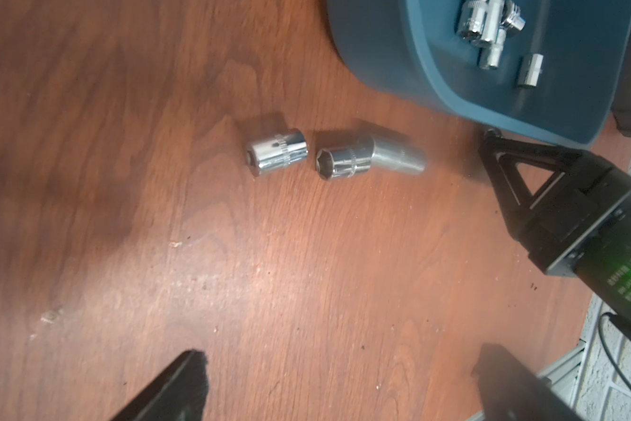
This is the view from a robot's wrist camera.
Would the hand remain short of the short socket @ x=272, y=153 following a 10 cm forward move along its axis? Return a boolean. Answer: false
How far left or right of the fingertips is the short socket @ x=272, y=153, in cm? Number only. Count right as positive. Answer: -3.3
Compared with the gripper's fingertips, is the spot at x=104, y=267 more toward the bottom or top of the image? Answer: top
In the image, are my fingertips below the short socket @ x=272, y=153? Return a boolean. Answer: true
